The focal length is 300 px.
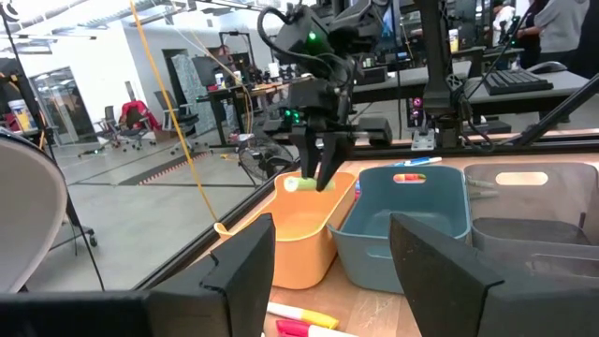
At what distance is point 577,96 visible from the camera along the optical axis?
0.54 m

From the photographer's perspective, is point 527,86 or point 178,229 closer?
point 527,86

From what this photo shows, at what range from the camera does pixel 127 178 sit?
11.716ft

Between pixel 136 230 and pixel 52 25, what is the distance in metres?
3.93

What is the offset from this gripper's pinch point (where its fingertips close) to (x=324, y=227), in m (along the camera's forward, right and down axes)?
(0.249, 0.016, 0.048)

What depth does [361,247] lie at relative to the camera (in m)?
0.32

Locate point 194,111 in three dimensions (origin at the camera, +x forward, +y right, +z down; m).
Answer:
(4.251, -1.516, -0.838)

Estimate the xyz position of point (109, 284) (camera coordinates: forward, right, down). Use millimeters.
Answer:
(1733, -1115, 651)

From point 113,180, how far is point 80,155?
5.243ft

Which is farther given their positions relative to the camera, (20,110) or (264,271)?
(20,110)

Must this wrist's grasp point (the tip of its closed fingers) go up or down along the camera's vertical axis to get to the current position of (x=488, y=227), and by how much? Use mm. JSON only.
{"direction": "down", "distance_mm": 58}

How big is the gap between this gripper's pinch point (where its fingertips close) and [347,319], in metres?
0.25

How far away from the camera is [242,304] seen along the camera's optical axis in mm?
69

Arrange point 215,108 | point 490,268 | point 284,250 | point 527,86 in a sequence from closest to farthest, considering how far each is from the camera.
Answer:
point 490,268
point 284,250
point 527,86
point 215,108

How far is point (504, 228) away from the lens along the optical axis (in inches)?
15.90

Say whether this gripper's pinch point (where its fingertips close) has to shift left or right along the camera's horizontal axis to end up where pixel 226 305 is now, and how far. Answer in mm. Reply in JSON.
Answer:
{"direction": "left", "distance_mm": 25}

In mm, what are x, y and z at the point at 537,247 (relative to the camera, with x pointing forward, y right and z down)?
(305, 240, 77)

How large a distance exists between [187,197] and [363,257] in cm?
266.9

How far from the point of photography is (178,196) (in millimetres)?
2835

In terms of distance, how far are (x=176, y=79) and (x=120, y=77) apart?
106.2 centimetres

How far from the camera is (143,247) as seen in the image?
2045 mm

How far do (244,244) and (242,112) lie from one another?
3.93m

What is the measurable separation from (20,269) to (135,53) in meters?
5.42

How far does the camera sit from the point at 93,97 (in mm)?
4577

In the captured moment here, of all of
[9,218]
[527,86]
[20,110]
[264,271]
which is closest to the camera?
[264,271]

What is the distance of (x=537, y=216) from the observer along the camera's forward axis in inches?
15.87

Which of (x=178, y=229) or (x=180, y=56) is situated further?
(x=180, y=56)
